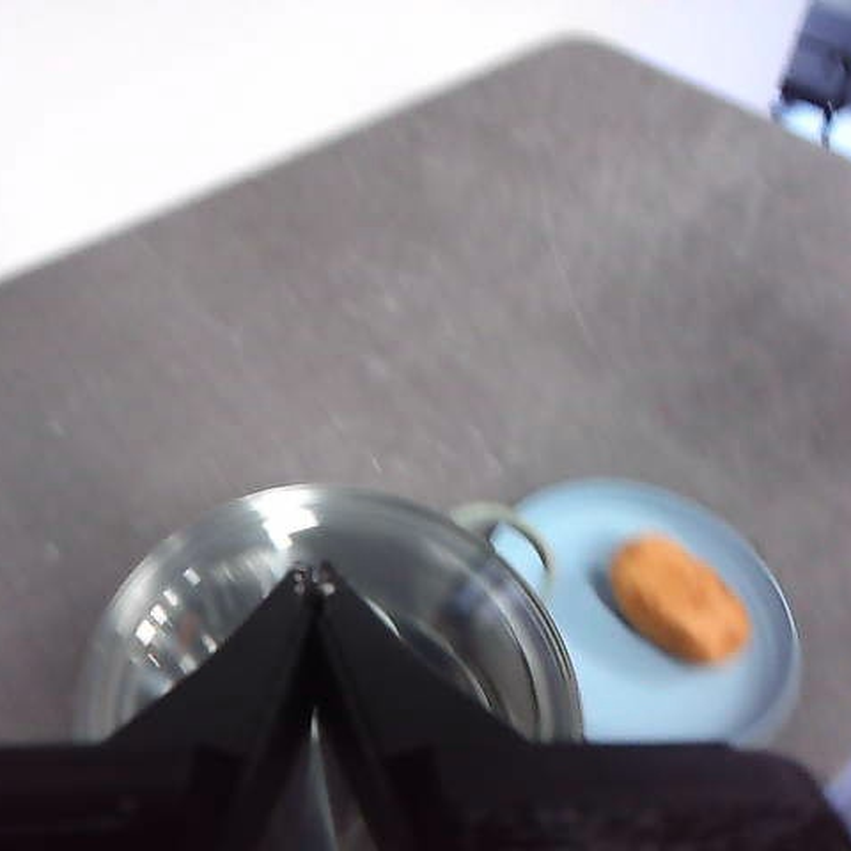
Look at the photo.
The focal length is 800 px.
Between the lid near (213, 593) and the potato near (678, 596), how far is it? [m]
roughly 0.296 metres
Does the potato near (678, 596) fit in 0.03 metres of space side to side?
no
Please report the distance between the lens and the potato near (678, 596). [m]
roughly 0.517 metres
